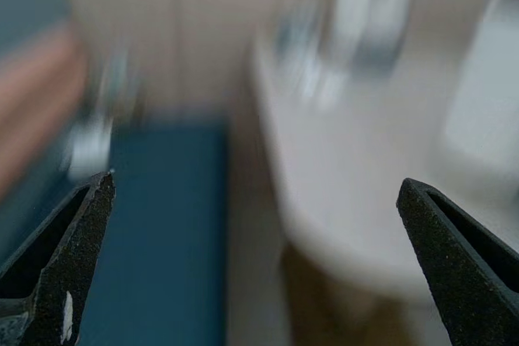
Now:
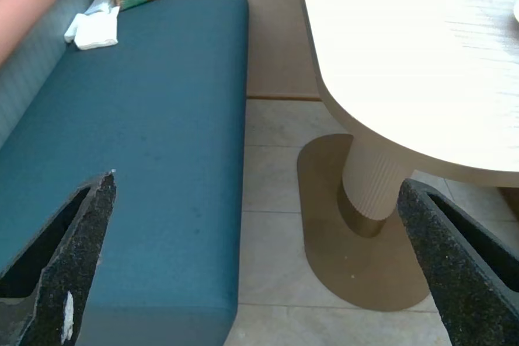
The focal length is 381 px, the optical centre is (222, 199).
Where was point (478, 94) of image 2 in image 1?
hidden
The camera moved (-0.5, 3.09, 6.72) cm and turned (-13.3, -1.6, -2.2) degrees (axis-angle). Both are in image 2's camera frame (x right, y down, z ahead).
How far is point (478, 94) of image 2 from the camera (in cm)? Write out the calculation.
Same point in image 1: hidden, so can't triangulate
Depth by eye ≈ 40.5 cm
